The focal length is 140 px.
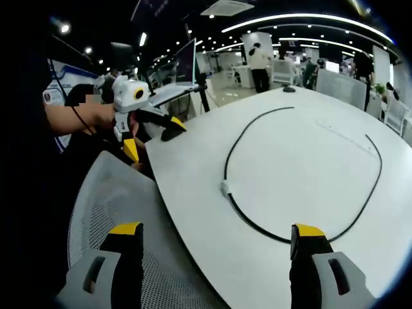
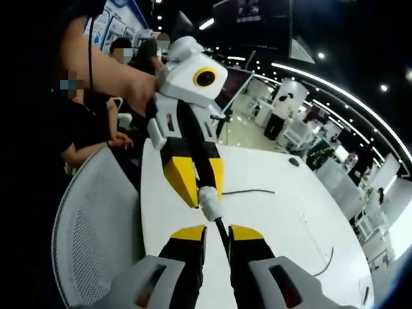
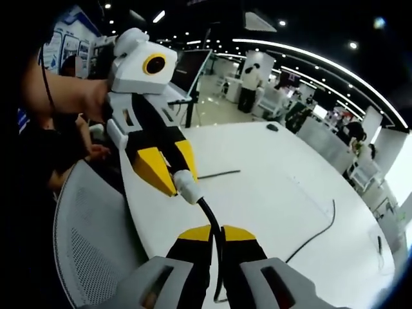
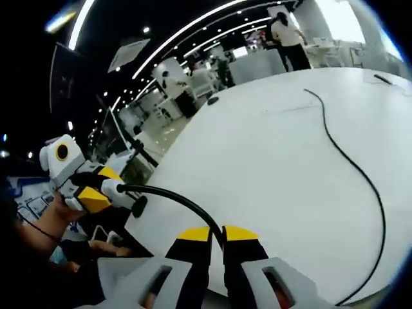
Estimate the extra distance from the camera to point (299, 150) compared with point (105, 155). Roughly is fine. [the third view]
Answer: about 28 cm
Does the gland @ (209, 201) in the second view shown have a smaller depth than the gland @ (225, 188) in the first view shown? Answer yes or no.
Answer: yes
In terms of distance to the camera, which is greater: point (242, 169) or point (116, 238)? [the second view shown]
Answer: point (242, 169)
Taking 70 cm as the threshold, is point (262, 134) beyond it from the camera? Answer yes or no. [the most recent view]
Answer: no
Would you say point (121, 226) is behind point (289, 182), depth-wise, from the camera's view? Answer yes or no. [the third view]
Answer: no
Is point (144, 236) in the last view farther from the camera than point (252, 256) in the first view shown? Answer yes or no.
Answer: yes
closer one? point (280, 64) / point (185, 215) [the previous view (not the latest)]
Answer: point (185, 215)
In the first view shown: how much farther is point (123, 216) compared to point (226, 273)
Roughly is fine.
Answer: about 4 cm
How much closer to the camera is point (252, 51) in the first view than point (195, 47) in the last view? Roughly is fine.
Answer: 191 cm
